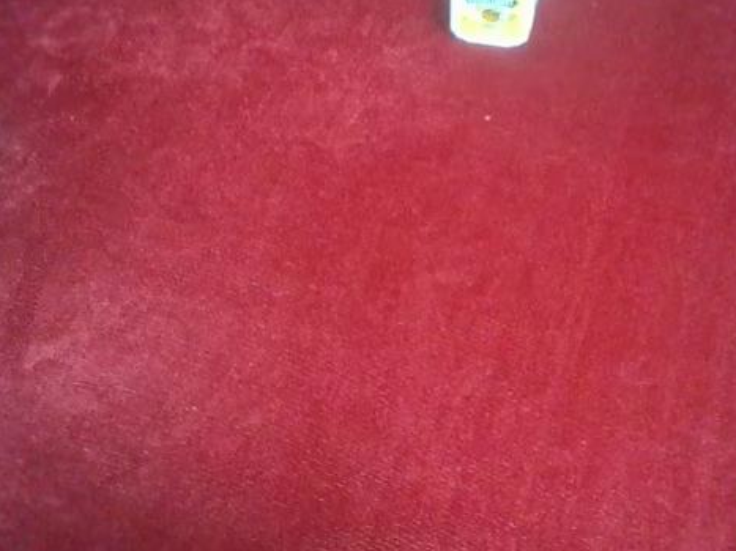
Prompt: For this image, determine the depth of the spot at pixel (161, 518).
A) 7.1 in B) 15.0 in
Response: B

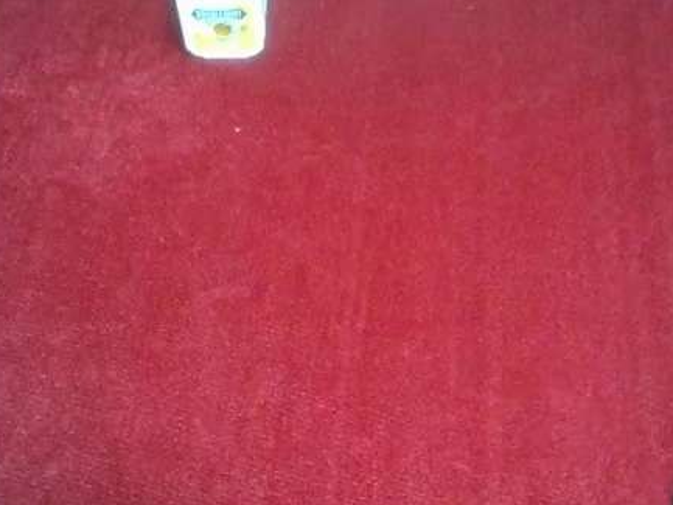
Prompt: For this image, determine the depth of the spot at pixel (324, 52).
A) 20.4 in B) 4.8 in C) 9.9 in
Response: A

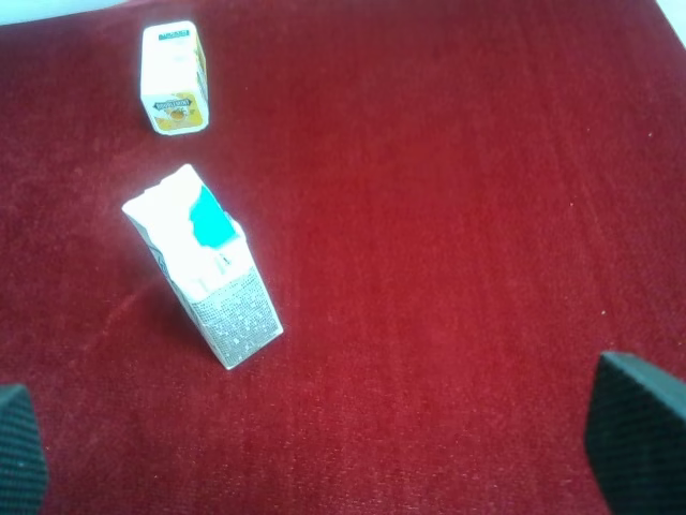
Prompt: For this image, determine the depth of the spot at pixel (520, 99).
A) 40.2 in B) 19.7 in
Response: B

